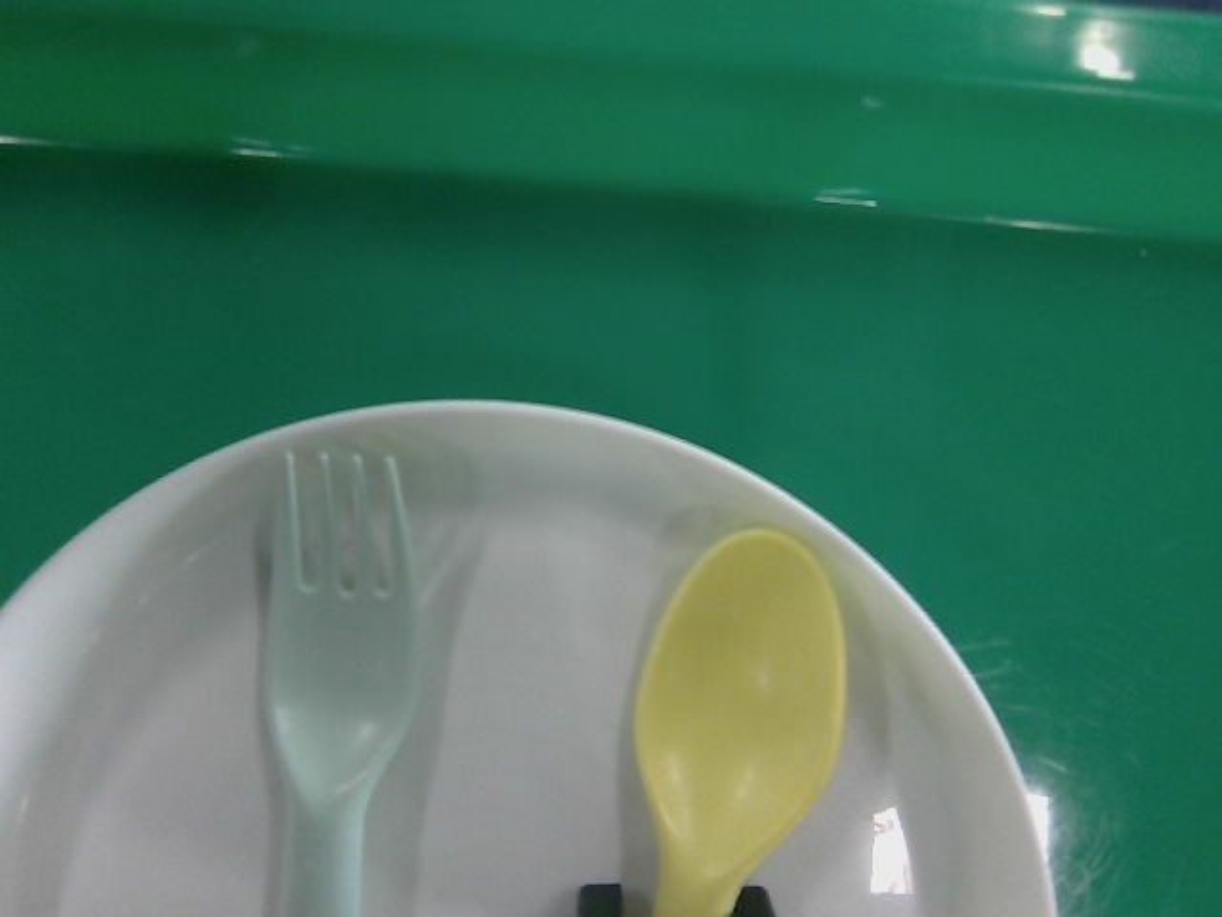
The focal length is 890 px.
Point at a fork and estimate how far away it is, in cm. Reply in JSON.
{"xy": [340, 610], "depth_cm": 14.9}
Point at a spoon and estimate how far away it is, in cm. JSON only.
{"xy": [739, 698], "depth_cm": 14.7}
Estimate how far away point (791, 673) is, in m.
0.146
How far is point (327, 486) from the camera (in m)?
0.146
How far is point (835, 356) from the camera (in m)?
0.156
